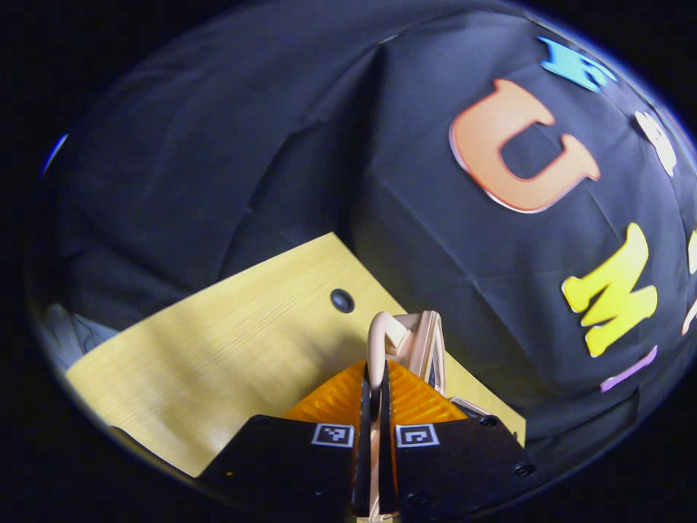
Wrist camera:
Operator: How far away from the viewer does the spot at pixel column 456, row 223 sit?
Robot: Approx. 14.4 inches.
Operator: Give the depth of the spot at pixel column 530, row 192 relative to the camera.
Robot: Approx. 11.1 inches.
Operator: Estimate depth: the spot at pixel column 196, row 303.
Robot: Approx. 8.5 inches.
